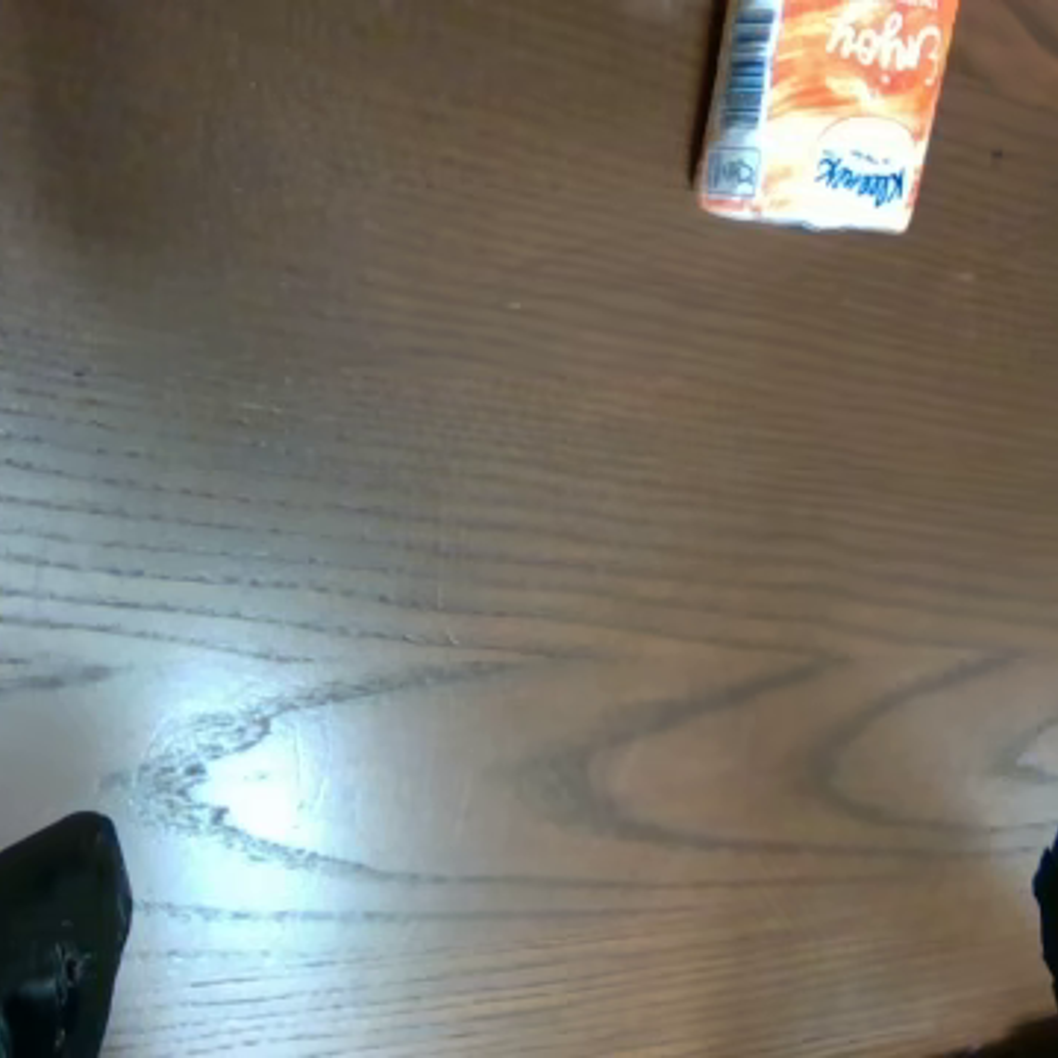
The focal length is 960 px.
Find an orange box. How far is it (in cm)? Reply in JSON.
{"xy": [833, 63], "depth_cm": 22.0}
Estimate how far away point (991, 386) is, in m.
0.32
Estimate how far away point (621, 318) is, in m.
0.26
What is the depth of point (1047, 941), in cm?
9.4
